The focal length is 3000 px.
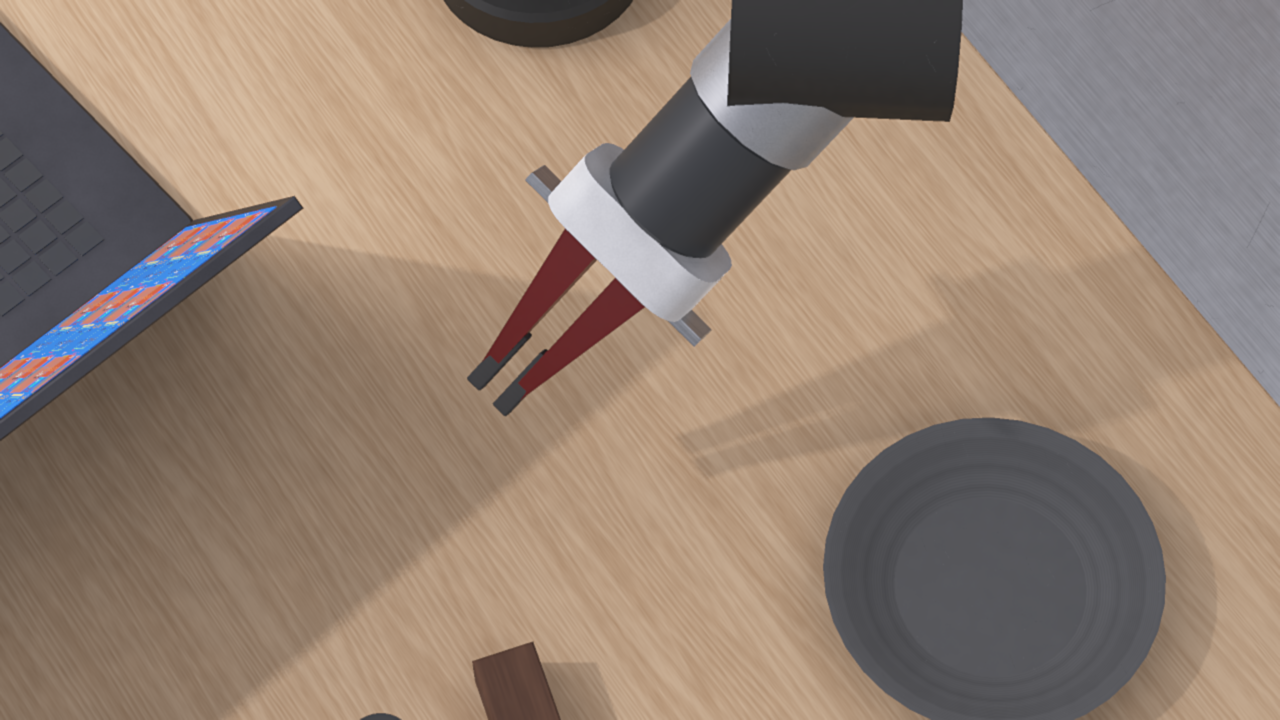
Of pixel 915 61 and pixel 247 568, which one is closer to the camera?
pixel 915 61

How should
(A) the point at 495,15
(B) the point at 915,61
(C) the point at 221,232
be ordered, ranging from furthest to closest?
(A) the point at 495,15, (C) the point at 221,232, (B) the point at 915,61

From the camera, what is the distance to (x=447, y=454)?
166.6 cm

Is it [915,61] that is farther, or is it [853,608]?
[853,608]

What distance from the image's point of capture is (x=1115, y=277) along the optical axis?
1715 millimetres

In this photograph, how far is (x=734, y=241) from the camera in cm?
172.6

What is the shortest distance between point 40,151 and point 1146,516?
665mm

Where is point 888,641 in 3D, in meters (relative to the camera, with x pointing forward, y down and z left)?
(1.605, 0.151, -0.133)

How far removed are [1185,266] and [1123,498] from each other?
3.462ft

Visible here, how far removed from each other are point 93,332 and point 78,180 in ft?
0.714

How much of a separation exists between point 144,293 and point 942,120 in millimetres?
422

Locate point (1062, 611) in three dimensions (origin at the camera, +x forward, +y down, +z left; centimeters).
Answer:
(161.9, 13.6, -22.8)

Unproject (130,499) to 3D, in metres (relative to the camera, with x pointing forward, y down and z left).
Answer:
(1.654, 0.077, 0.281)

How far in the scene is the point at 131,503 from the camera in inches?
65.09

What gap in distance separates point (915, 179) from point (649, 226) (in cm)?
31.0

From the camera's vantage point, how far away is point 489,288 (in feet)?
5.619

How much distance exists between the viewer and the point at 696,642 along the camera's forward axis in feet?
5.302

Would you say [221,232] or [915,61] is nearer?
[915,61]

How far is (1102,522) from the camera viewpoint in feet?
5.357

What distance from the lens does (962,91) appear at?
177.1 cm

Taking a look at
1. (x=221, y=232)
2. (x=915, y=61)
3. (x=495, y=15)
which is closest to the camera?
(x=915, y=61)

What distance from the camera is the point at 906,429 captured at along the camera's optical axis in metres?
1.672

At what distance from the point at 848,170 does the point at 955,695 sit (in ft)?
1.088
